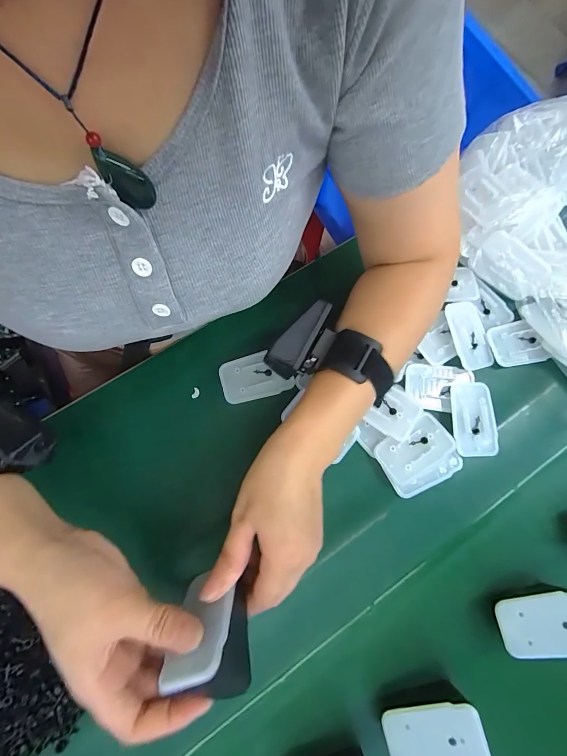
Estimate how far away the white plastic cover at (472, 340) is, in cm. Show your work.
Endpoints: (457, 302), (478, 369)
Physical size: about 7.1 cm
Size in the image = sqrt((478 - 457)^2 + (369 - 302)^2) = 70 px
Focal length: about 350 px
Distance from the camera = focal length * physical size / size in the image = 350 * 7.1 / 70 = 35.5 cm
